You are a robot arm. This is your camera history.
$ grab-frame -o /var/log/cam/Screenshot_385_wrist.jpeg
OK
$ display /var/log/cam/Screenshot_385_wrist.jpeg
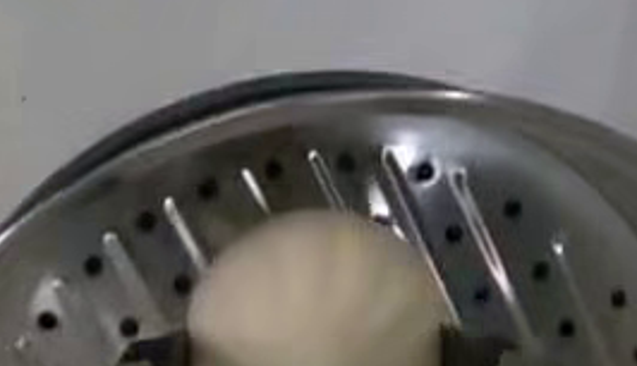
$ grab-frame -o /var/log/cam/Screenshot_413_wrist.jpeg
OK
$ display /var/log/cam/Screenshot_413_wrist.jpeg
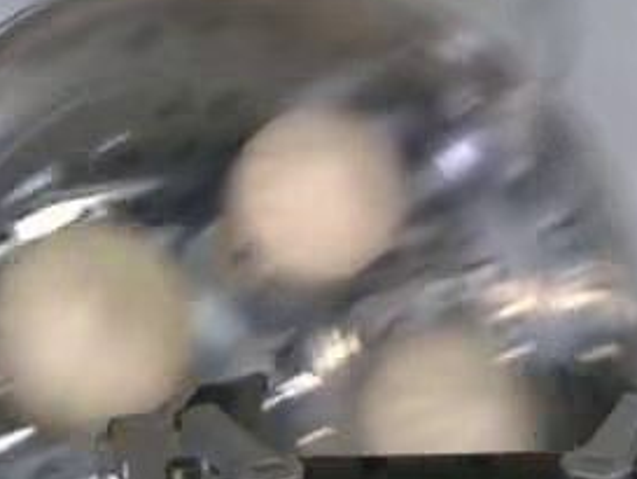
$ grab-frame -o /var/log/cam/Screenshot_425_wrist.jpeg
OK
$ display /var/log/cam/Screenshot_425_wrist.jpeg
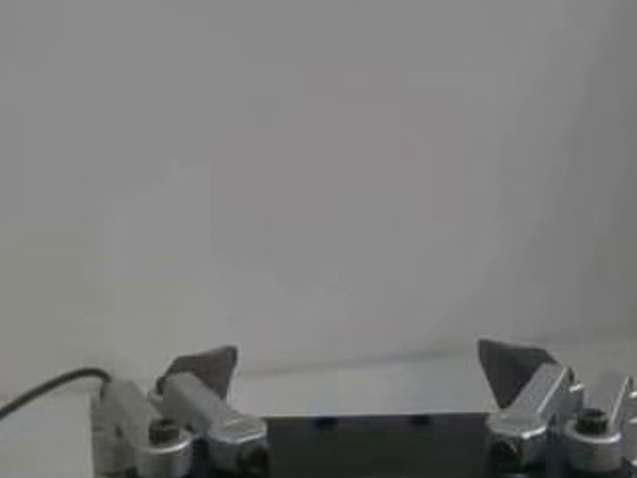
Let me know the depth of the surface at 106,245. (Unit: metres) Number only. 0.591
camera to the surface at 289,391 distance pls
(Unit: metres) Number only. 0.565
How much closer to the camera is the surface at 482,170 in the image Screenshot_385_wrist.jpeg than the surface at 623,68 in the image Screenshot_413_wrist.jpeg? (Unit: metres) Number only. 0.392
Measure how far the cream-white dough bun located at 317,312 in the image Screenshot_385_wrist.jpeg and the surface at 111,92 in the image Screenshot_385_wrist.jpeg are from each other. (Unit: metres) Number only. 0.224
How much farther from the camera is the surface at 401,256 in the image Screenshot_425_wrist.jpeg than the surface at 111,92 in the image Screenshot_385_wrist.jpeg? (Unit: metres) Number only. 0.224
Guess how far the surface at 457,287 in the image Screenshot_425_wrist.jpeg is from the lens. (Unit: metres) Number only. 0.633
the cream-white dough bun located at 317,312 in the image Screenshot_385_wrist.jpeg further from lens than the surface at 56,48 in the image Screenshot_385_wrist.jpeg No.
